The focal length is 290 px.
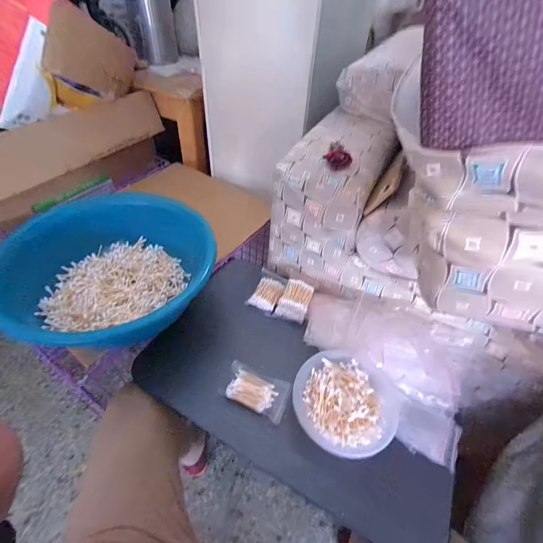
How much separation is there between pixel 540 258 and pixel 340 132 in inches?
18.51

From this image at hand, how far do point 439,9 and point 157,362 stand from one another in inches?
29.81

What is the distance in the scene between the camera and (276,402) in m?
0.527

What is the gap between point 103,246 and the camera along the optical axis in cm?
70.4

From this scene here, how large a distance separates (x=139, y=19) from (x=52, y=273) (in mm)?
965

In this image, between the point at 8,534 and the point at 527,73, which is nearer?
the point at 8,534

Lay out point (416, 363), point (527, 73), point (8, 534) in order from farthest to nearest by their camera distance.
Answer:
point (416, 363), point (527, 73), point (8, 534)

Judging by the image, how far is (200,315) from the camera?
781 mm

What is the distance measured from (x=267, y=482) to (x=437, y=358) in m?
0.610

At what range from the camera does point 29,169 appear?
93.7cm

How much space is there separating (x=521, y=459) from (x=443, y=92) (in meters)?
0.658

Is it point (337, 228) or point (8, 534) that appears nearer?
point (8, 534)

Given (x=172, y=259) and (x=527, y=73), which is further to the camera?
(x=172, y=259)

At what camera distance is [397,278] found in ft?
1.966

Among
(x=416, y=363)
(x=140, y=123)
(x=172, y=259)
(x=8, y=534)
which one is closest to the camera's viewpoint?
(x=8, y=534)

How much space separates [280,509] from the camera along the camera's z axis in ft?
2.657

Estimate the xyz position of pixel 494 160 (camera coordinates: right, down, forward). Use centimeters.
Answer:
(21.2, -10.6, 28.7)

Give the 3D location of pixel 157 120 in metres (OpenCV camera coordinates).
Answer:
(-0.429, -0.567, 1.099)

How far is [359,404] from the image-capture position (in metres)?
0.482

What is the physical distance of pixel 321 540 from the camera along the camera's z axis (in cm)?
77.3

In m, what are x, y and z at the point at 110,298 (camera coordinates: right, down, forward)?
(-0.335, 0.056, 0.601)

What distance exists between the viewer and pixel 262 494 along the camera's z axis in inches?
32.46

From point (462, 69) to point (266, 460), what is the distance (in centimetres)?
96.6
